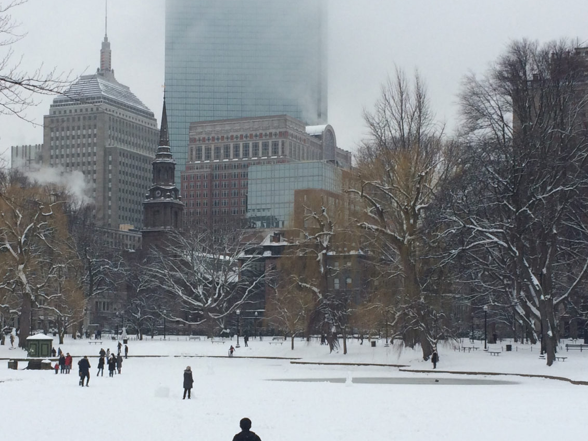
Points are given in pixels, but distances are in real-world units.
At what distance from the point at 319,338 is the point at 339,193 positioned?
20.4 metres

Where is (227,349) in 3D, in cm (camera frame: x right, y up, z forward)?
(-541, -1048, 6897)

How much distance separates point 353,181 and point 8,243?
79.4 ft

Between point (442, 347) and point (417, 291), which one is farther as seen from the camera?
point (442, 347)

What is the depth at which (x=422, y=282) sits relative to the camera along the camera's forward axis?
157 ft

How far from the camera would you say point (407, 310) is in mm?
46835

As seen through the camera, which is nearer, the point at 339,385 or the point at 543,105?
the point at 339,385

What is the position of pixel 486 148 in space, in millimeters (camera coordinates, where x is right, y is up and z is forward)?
(10508, 3897, 48414)

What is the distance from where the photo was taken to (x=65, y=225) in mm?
64773

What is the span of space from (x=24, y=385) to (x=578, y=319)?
2081 inches

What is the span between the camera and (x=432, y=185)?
49.4m

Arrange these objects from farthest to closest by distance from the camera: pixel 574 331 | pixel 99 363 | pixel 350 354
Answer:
pixel 574 331
pixel 350 354
pixel 99 363

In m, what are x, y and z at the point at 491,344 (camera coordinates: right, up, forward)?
(15.04, -9.58, 66.22)

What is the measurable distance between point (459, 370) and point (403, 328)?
5738mm

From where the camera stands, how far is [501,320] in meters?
79.3

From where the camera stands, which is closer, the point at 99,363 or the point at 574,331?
the point at 99,363

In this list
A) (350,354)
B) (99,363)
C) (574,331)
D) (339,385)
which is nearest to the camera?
(339,385)

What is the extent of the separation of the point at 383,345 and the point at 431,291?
1496 centimetres

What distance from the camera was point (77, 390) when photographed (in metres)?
32.3

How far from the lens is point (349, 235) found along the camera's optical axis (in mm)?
54803

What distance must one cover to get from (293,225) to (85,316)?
21.9 metres

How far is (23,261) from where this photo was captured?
57.5 m

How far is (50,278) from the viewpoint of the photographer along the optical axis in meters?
60.1
